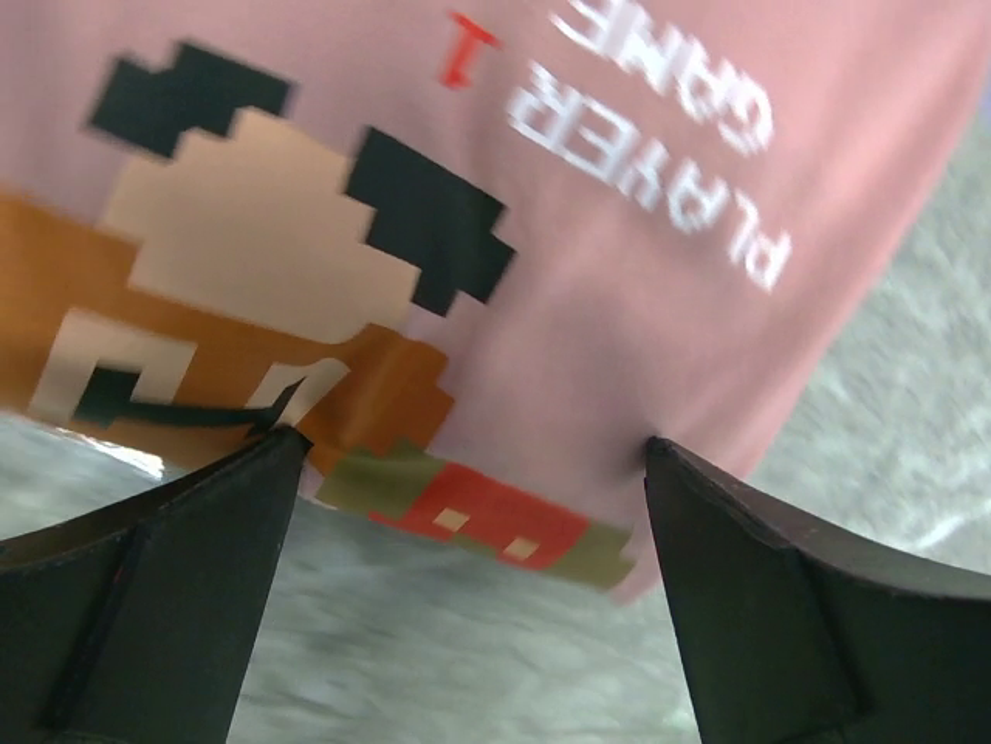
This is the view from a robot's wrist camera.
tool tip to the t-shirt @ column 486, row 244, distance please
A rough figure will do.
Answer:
2 inches
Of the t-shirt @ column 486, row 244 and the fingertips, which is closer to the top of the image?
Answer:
the t-shirt @ column 486, row 244
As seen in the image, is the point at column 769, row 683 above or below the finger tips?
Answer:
below
